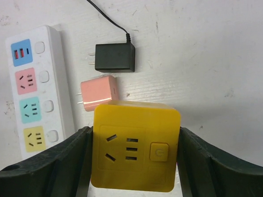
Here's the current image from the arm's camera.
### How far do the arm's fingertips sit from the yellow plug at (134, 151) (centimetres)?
Approximately 2.2 cm.

